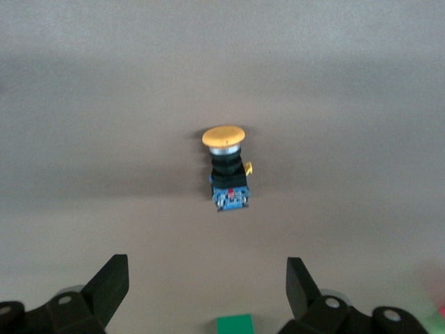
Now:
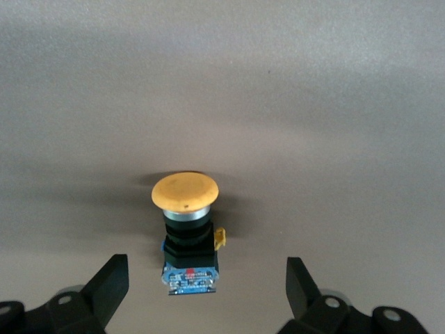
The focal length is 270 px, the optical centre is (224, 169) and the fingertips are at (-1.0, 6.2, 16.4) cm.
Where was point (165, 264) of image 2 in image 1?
[213, 188]
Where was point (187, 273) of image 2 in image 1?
[229, 192]
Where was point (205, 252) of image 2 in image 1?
[239, 176]
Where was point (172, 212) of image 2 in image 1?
[217, 149]
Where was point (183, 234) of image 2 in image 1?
[224, 164]
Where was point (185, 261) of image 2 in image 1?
[227, 184]
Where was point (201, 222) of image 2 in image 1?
[235, 155]
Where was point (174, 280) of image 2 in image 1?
[221, 199]
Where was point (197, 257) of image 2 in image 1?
[234, 180]
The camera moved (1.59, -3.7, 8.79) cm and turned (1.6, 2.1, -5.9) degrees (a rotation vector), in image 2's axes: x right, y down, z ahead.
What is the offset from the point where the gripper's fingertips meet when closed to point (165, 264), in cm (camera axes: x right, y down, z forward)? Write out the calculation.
Match in image 1: (213, 188)
Lens distortion: small
Corrected for the turn = (213, 188) rotated by (-1.6, -2.1, 5.9) degrees = (201, 194)
Parallax in y = 194 - 264 = -70 px
Pixels from centre = 194 - 169 = 25 px
Depth = (focal length * move down - pixels from centre * move ahead) / parallax = (270 * (-3.7) - 25 * 8.79) / (-70) = (-999 - 219.75) / (-70) = -1218.75 / (-70) = 17.4 cm
Right of the camera = (x - centre x) * depth / focal length = (165 - 224) * 17.4 / 270 = -3.8 cm
Down from the camera = (y - centre y) * depth / focal length = (264 - 169) * 17.4 / 270 = 6.1 cm
From the fingertips = (right, down, depth) - fingertips = (-3.8, 6.1, 17.4) - (-1.0, 6.2, 16.4) = (-2.8, -0.1, 1.0) cm
Between the fingers? maybe
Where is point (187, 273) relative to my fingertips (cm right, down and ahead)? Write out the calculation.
Match in image 1: (229, 192)
Lens distortion: small
Corrected for the turn = (229, 192) rotated by (-1.6, -2.1, 5.9) degrees = (216, 199)
Parallax in y = 199 - 273 = -74 px
Pixels from centre = 199 - 169 = 30 px
Depth = (focal length * move down - pixels from centre * move ahead) / parallax = (270 * (-3.7) - 30 * 8.79) / (-74) = (-999 - 263.7) / (-74) = -1262.7 / (-74) = 17.1 cm
Right of the camera = (x - centre x) * depth / focal length = (187 - 224) * 17.1 / 270 = -2.3 cm
Down from the camera = (y - centre y) * depth / focal length = (273 - 169) * 17.1 / 270 = 6.6 cm
From the fingertips = (right, down, depth) - fingertips = (-2.3, 6.6, 17.1) - (-1.0, 6.2, 16.4) = (-1.3, 0.4, 0.7) cm
Between the fingers? maybe
